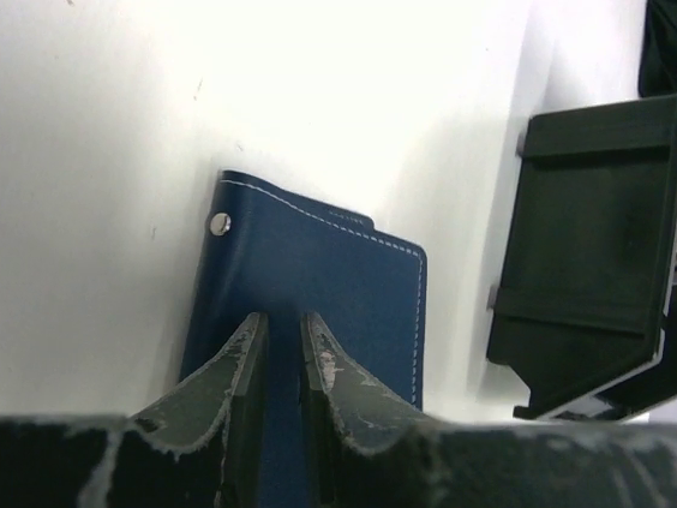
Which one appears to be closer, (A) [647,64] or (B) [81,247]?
(B) [81,247]

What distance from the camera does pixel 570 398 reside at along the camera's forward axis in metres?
0.249

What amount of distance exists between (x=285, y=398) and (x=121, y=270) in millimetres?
61

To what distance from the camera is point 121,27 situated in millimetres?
126

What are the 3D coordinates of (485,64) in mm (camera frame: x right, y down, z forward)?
(74, -96, 272)

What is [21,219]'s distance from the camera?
11.0cm

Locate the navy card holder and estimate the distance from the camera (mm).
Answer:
[317,269], 166 mm

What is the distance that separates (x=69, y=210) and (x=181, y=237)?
0.032m

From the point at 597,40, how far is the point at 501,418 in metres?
0.282

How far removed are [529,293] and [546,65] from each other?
0.149 m

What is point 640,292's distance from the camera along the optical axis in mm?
247

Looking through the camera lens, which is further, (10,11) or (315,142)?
(315,142)

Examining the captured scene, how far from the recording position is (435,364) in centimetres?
24.9

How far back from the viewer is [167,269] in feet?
0.458

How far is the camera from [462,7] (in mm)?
252

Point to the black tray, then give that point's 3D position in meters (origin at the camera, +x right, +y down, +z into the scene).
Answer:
[599, 269], at (0.125, 0.008, 0.263)

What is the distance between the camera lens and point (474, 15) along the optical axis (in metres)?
0.260

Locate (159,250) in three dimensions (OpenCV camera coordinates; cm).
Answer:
(-4.9, -0.1, 13.7)

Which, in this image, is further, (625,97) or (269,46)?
(625,97)
